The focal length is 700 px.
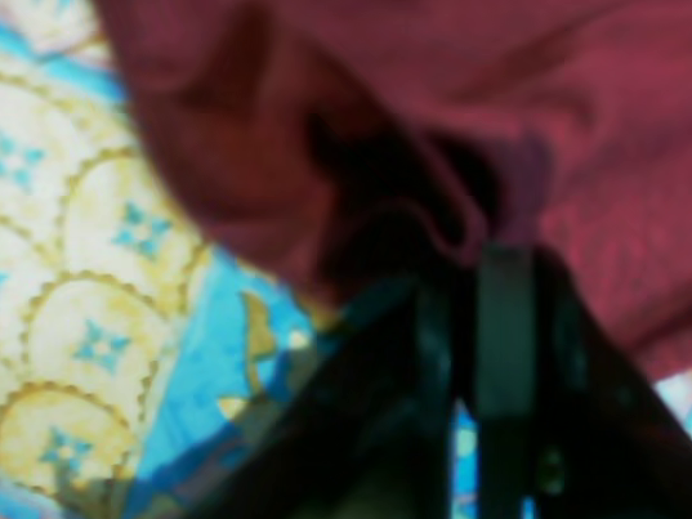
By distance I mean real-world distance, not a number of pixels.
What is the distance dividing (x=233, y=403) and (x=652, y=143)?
0.340 ft

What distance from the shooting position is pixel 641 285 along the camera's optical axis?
12.7 centimetres

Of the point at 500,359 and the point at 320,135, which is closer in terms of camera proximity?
the point at 500,359

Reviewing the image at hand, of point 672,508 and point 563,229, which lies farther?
point 563,229

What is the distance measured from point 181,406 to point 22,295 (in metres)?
0.041

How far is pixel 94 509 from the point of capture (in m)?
0.175

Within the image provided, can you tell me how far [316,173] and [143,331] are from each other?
2.17 inches

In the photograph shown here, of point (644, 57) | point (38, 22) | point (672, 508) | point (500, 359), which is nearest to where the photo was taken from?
point (672, 508)

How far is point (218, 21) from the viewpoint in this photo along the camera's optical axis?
0.139 metres

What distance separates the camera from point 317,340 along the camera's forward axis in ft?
0.501

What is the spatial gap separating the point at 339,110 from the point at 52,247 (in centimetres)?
7.1

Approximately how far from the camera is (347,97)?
0.134m

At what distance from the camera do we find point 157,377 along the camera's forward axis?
16.4 centimetres

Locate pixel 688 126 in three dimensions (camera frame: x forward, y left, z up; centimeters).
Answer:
(12.0, -6.2, 2.4)

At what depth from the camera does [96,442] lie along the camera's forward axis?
0.563 ft

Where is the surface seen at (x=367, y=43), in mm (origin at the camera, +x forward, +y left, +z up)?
(133, -5, 39)

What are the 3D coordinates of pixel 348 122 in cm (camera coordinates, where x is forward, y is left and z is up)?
(13.5, -0.1, 2.5)

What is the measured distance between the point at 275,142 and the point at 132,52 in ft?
0.102

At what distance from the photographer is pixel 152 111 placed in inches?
5.83

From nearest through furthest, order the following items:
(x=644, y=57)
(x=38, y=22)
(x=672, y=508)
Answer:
(x=672, y=508)
(x=644, y=57)
(x=38, y=22)

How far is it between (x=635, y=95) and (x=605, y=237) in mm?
26

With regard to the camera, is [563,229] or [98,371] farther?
[98,371]

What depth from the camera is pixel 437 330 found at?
9.5 centimetres
